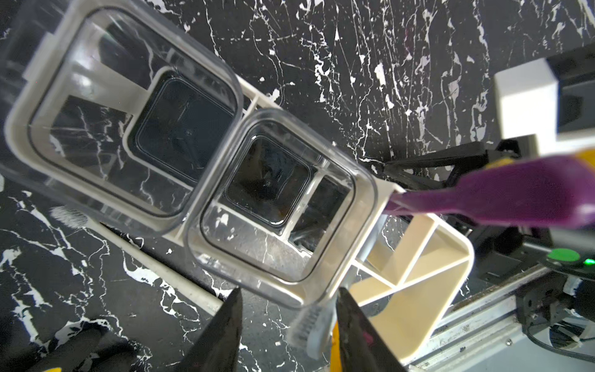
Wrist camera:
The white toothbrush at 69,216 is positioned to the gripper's left.
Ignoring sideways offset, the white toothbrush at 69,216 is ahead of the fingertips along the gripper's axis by 7.2 cm.
